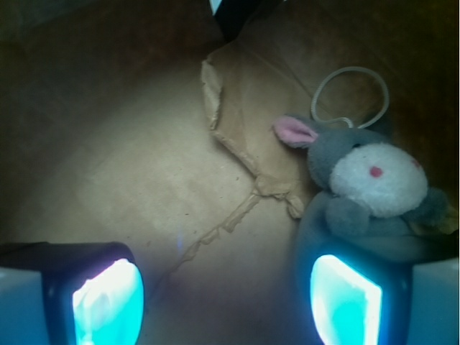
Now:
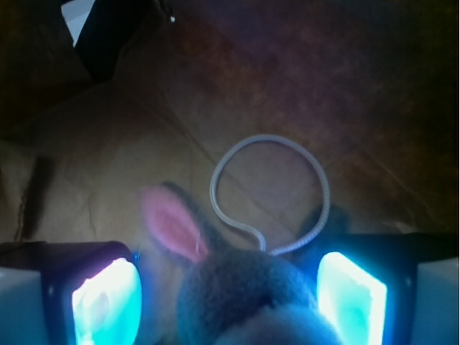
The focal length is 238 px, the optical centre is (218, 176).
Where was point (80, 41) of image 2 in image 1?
[217, 11]
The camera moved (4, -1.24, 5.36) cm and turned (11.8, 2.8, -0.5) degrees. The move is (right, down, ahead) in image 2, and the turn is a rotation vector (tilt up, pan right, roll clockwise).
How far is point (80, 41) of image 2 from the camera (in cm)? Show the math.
Match in image 1: (217, 11)
Lens distortion: too large to triangulate
Estimated depth ≈ 7.5 cm
